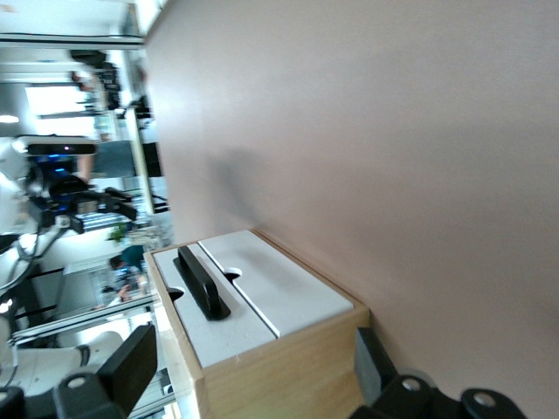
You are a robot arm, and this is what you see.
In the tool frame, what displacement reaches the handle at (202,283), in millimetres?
The fingertips will meet the handle at (202,283) after a gripper-frame move of 81 millimetres to the left, 52 millimetres down and 231 millimetres forward.
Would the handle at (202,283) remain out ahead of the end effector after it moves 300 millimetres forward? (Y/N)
N
